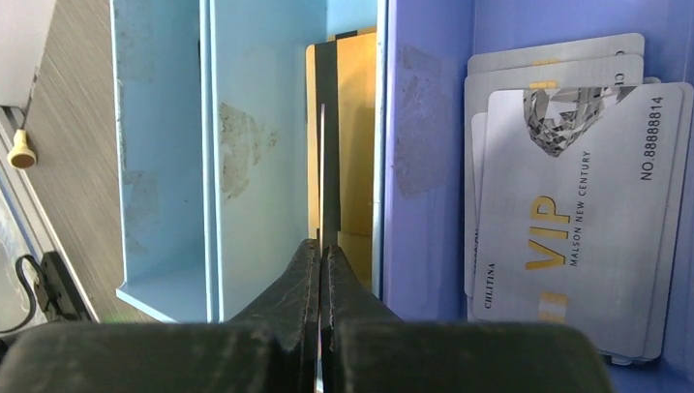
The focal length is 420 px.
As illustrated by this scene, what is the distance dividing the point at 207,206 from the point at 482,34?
0.125 metres

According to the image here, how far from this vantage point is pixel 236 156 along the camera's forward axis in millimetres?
163

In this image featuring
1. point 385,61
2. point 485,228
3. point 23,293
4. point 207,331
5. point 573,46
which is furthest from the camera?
point 23,293

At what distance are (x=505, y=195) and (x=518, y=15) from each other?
0.067 meters

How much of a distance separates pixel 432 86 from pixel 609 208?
0.068 m

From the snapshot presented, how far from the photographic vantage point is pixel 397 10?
0.112 meters

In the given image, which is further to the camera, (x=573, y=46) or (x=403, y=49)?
(x=573, y=46)

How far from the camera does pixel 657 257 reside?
0.129 meters

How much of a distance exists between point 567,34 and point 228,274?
153 millimetres

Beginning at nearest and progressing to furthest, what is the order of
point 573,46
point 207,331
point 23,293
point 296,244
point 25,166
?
point 207,331 < point 573,46 < point 296,244 < point 25,166 < point 23,293

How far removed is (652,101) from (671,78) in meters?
0.014

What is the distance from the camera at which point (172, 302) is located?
19.4 centimetres

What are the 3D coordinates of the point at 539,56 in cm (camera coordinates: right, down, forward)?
(6.4, -4.6, 14.1)

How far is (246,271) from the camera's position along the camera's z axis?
0.171 m

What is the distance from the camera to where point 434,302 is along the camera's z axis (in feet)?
0.491

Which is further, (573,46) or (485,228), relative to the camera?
(485,228)

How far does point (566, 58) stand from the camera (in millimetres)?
137

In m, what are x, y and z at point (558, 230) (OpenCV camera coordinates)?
(0.071, 0.012, 0.143)

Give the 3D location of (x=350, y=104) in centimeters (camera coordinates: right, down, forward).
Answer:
(0.1, -3.6, 16.6)

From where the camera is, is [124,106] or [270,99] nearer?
[270,99]

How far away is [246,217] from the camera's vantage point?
16.9 cm

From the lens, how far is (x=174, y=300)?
0.196m

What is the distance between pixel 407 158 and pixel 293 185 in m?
0.079
